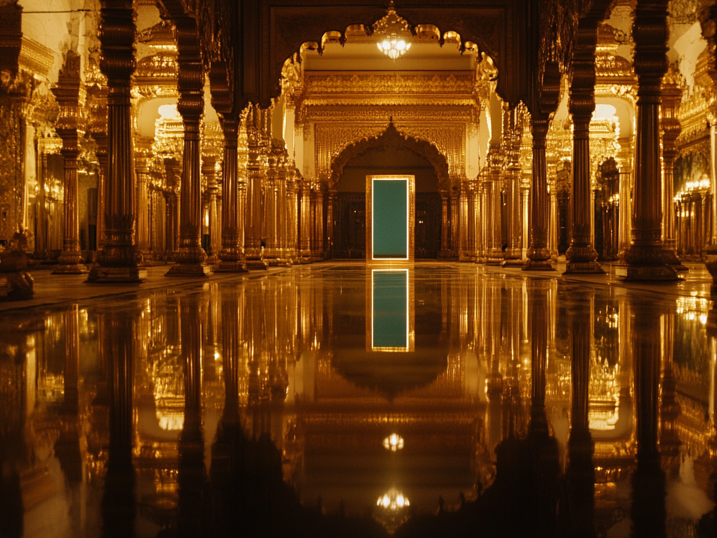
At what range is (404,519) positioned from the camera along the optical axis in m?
0.70

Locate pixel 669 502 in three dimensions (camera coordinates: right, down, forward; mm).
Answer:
(347, 260, 734)

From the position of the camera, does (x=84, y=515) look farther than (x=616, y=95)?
No

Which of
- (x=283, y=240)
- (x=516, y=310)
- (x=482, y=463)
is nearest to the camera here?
(x=482, y=463)

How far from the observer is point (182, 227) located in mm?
10620

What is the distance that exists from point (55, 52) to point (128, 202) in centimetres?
1005

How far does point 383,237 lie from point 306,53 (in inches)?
351

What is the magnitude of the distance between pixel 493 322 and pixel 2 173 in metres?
13.8

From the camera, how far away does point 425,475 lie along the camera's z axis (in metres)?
0.84

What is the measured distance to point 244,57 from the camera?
12325mm

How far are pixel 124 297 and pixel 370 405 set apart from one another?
14.3 ft

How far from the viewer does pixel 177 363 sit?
1.86 m

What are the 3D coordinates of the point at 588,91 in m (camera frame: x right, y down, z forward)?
(3.42, -2.64, 9.87)

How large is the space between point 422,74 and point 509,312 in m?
21.8

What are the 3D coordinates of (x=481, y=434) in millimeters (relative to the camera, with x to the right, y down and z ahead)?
(193, 258, 1045)

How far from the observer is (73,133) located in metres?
12.9

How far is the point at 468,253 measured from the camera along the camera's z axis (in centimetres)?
2523

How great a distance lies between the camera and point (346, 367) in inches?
69.8

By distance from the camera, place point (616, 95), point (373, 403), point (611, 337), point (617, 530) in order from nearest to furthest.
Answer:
point (617, 530) → point (373, 403) → point (611, 337) → point (616, 95)

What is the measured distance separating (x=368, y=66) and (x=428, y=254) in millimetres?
10837

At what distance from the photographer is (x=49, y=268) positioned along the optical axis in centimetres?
1720

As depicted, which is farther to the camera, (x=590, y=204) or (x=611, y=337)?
(x=590, y=204)

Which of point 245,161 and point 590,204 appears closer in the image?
point 590,204
